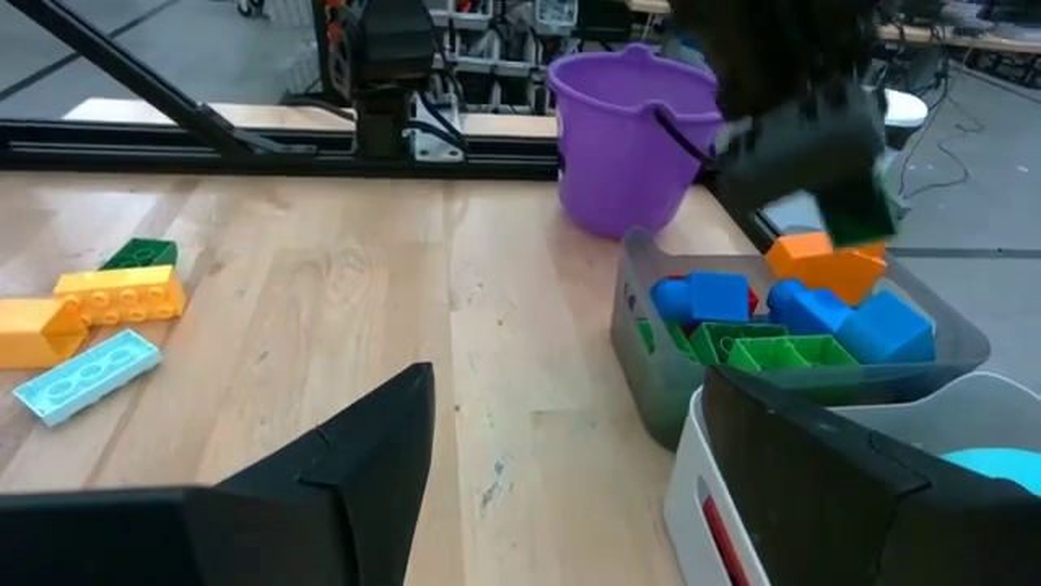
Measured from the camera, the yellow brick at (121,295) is 34 centimeters away.
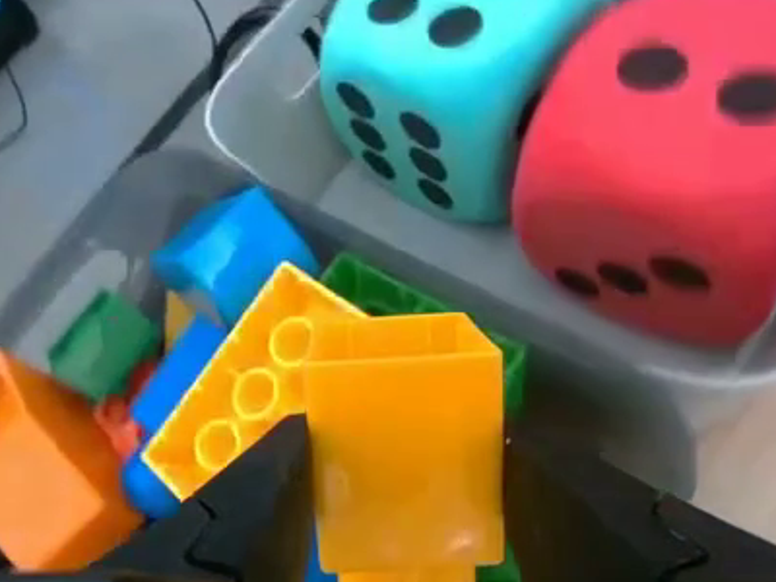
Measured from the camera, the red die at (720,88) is 16 centimeters away.
